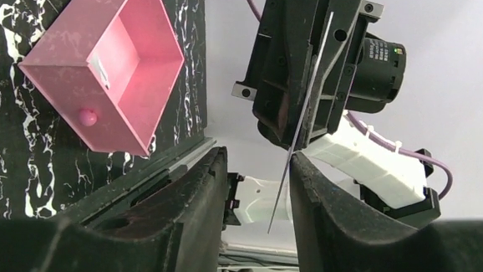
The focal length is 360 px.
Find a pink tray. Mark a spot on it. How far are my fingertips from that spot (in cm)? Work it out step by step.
Where the fingertips would meet: pixel (255, 154), depth ≈ 14.9 cm
Pink tray: pixel (77, 72), depth ≈ 32.9 cm
Forward = object depth - fingertip depth = 32.9 - 14.9 = 18.0 cm
Right of the fingertips ≈ -16.6 cm
Down from the fingertips ≈ -5.3 cm
Straight-line distance = √(forward² + right² + down²) = √(18.0² + (-16.6)² + (-5.3)²) = 25.1 cm
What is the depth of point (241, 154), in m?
0.906
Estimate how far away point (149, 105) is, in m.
0.475
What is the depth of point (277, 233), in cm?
92.2
